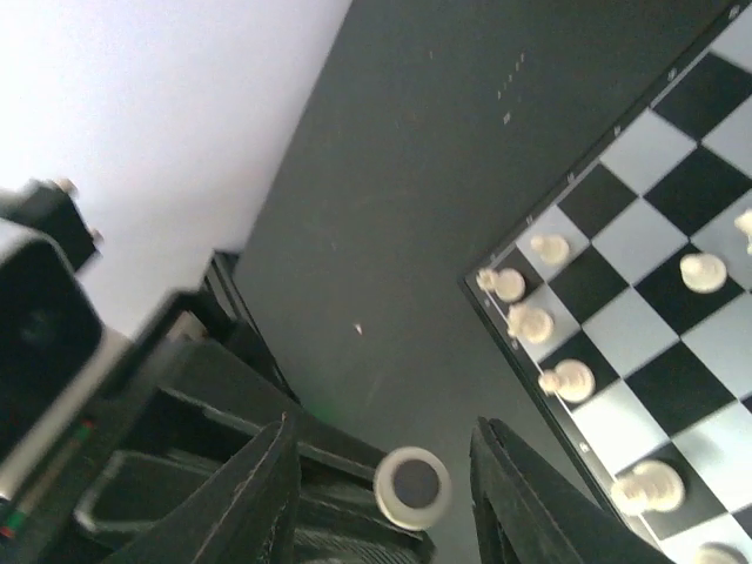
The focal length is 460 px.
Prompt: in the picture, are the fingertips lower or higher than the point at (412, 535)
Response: Higher

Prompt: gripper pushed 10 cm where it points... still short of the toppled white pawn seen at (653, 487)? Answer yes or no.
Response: No

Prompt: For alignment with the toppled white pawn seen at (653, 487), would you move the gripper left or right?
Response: right

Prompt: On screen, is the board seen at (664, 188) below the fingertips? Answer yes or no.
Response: No

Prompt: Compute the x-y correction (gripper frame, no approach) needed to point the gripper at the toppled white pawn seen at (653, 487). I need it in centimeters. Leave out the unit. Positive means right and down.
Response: [11.3, 8.6]

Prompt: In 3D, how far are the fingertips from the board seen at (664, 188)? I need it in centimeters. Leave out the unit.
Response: 19.8

